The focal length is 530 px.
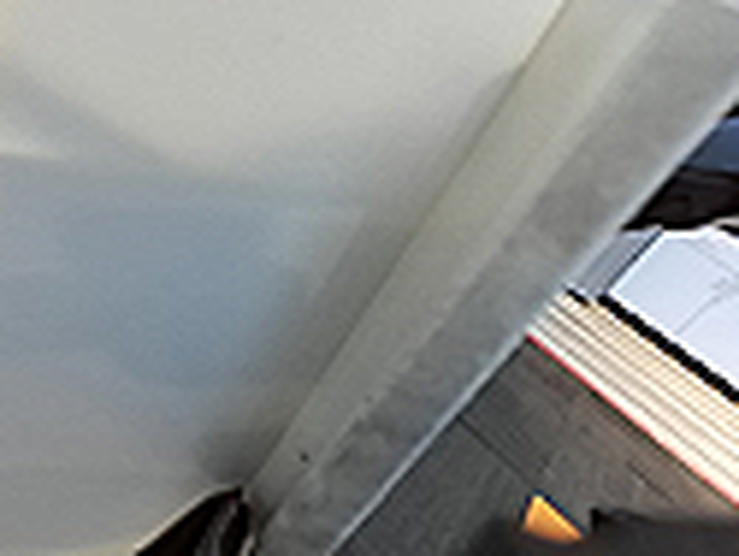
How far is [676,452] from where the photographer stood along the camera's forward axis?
2.675m

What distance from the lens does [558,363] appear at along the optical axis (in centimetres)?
280.2

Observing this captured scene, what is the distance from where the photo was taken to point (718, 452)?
2.851 metres

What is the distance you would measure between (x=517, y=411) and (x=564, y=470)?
27.8 centimetres

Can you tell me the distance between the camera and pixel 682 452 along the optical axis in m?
2.702

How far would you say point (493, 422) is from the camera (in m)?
2.012

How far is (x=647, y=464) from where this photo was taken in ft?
7.899

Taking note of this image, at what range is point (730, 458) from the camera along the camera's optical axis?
9.391 feet

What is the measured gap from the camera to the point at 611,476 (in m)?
2.151

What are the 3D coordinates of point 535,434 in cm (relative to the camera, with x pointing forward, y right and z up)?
(210.0, 63.3, -60.7)

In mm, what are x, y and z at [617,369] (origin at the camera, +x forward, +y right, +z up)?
(3098, 1379, -517)
